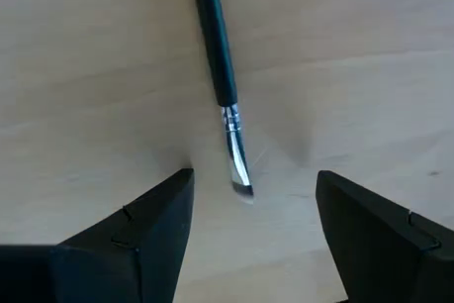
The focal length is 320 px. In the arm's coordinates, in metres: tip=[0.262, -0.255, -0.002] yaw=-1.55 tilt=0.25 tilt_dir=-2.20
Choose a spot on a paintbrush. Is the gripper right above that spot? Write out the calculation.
Paintbrush: pixel (221, 55)
Where the gripper would land: (250, 176)
Error right in the image ≈ -0.010 m
Error up in the image ≈ 0.044 m
Image right, in the arm's axes = (cos(yaw), sin(yaw)) = (cos(-1.55), sin(-1.55)) = (0.021, -1.000)
Image up, in the arm's axes = (-sin(yaw), cos(yaw)) = (1.000, 0.021)
Move = error right × image right + error up × image up = -0.010 × (0.021, -1.000) + 0.044 × (1.000, 0.021) = (0.044, 0.011) m
Target = tip + move = (0.262, -0.255) + (0.044, 0.011) = (0.306, -0.244) m
Length of the move = √(0.044² + 0.011²) = 0.045 m
Lined up (within 0.02 m)? 0.045 ≥ 0.02, so no
